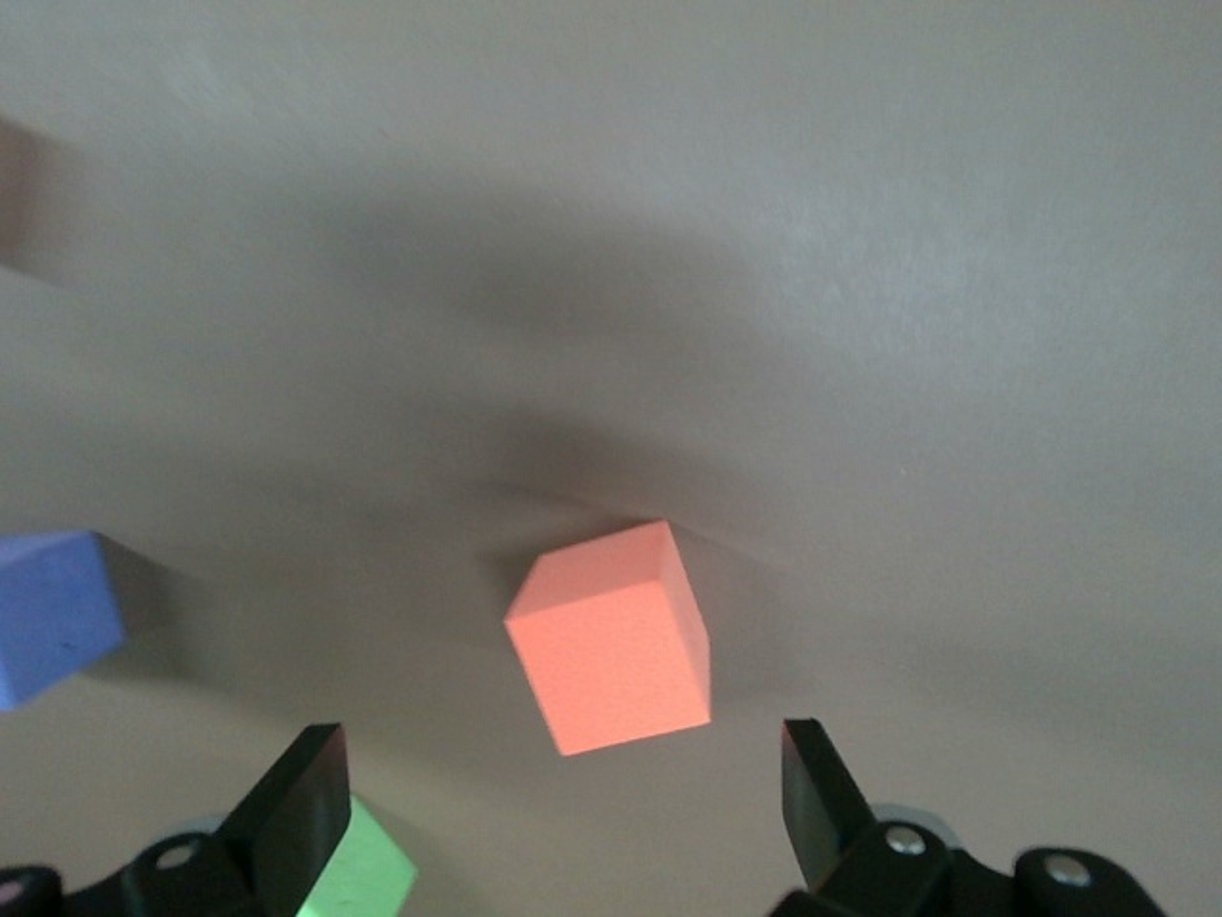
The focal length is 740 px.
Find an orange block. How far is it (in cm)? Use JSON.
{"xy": [613, 640], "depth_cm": 26.6}
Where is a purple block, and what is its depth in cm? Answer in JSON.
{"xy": [54, 618], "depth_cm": 33.0}
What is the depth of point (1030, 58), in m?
0.254
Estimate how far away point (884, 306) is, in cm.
28.1
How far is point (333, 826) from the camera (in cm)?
14.1
